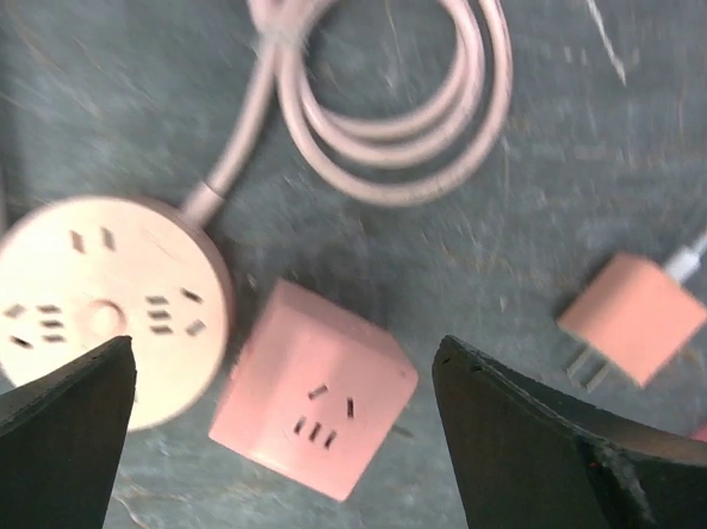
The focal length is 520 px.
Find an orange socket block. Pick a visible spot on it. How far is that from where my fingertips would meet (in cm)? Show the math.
Where the fingertips would meet: at (284, 345), depth ~ 15.0 cm
Orange socket block: at (634, 316), depth ~ 21.8 cm
Forward = object depth - fingertip depth = 21.8 - 15.0 = 6.8 cm
Right of the fingertips ~ 14.9 cm
Down from the fingertips ~ -0.5 cm
Total distance = sqrt(forward**2 + right**2 + down**2) = sqrt(6.8**2 + 14.9**2 + (-0.5)**2) = 16.4 cm
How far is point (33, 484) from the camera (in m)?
0.09
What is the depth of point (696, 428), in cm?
25.7
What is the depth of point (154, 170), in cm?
22.9
